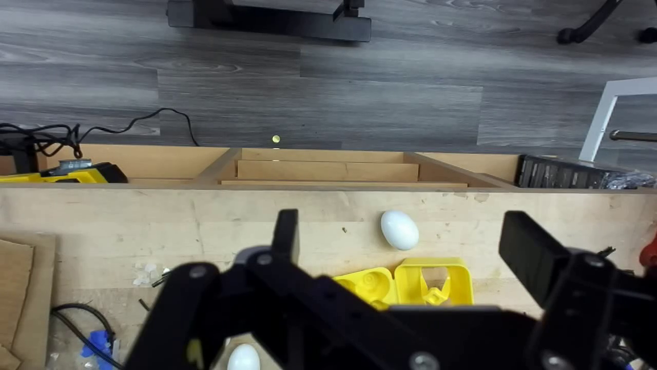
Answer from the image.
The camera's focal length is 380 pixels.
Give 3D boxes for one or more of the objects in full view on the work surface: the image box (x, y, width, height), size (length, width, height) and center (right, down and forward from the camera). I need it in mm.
1. white egg: [381, 210, 38, 41], [50, 48, 39], [98, 62, 535] mm

